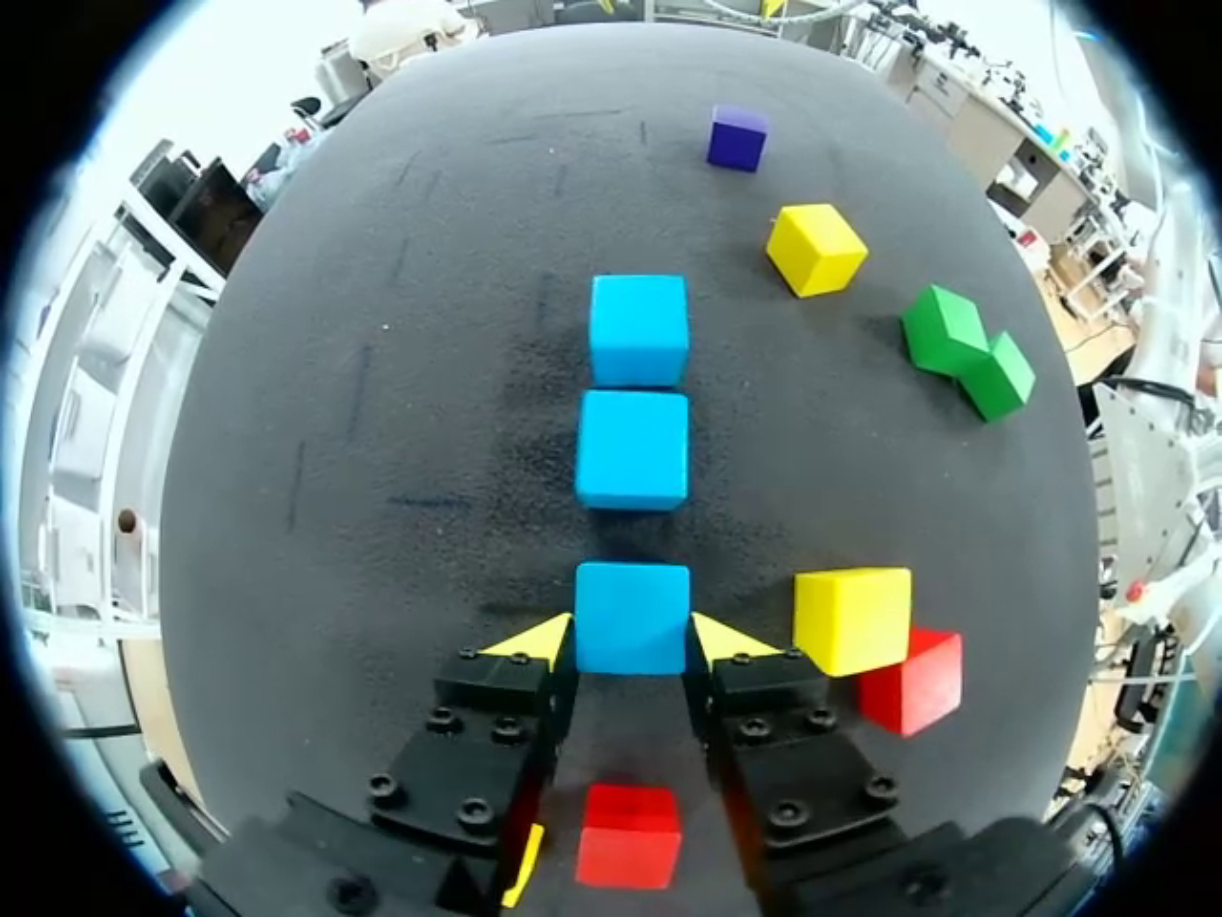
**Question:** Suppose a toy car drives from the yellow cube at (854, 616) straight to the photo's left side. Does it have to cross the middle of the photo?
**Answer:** yes

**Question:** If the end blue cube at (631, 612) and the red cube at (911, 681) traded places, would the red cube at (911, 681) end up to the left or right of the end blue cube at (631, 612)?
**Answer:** left

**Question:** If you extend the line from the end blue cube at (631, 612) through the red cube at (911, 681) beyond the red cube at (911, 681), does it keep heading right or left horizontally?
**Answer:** right

